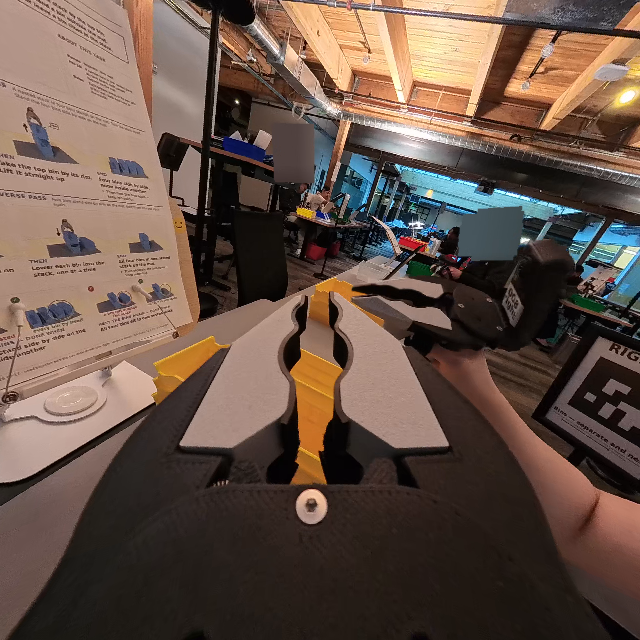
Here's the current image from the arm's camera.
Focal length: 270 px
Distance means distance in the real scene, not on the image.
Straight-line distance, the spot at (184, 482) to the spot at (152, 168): 18.9 in.
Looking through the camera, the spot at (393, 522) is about 1.9 in away.
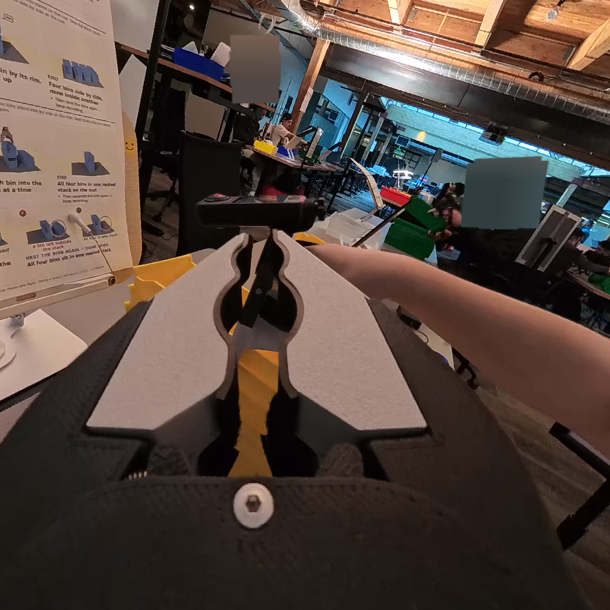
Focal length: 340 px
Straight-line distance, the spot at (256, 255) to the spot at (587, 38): 251.9 in.
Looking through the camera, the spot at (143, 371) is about 2.9 in away.
